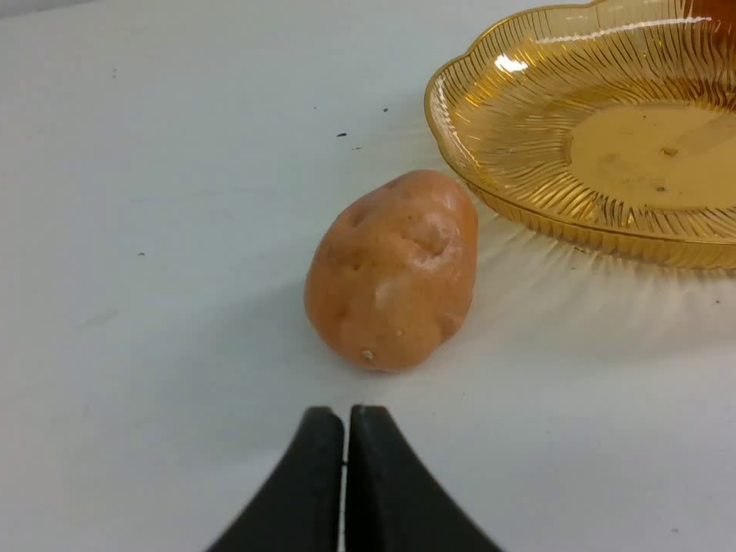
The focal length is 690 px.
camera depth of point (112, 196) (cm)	39.9
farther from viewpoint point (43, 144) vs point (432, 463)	point (43, 144)
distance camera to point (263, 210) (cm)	37.6
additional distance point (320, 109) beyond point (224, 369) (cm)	16.8
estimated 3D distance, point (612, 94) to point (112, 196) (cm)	29.8
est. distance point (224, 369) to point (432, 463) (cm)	9.7
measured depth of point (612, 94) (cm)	41.4
